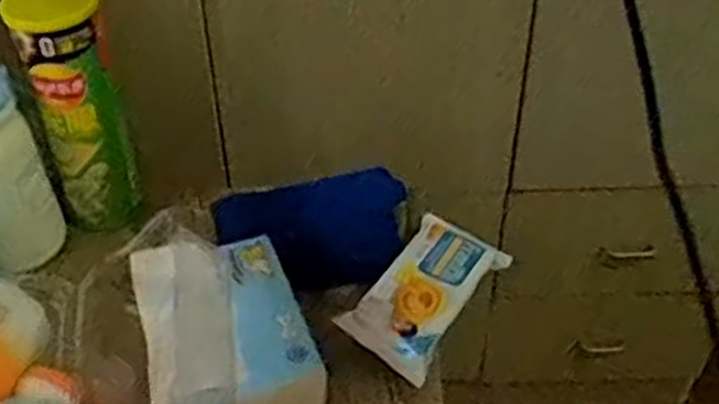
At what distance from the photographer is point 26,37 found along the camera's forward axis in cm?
62.3

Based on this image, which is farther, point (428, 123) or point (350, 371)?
point (428, 123)

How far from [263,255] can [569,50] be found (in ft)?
1.60

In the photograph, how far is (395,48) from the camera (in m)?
1.01

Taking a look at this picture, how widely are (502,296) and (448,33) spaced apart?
1.451 feet

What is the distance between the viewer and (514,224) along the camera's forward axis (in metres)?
1.17

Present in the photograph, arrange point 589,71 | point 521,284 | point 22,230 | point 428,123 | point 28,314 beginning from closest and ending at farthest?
point 28,314 < point 22,230 < point 589,71 < point 428,123 < point 521,284

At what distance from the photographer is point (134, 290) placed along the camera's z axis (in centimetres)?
61.8

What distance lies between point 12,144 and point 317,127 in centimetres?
51.5

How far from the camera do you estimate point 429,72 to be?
40.55 inches

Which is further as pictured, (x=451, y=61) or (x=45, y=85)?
(x=451, y=61)

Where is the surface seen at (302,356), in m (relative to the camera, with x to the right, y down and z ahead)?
(-0.039, 0.104, 0.585)

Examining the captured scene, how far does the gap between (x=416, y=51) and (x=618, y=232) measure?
1.259 feet

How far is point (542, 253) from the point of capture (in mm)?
1194

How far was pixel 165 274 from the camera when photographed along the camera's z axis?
60.6 cm

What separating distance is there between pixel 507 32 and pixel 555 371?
23.61 inches

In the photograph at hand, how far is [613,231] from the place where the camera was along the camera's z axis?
115.8 centimetres

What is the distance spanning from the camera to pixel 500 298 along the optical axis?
4.131ft

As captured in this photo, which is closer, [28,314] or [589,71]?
[28,314]

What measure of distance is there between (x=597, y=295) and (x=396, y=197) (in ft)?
1.97

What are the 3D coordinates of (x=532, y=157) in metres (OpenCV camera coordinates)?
(0.218, -0.056, 1.098)

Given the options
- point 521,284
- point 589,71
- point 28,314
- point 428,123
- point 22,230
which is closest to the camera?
point 28,314

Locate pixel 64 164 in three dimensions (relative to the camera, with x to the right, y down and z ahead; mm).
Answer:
(-241, -31, 705)
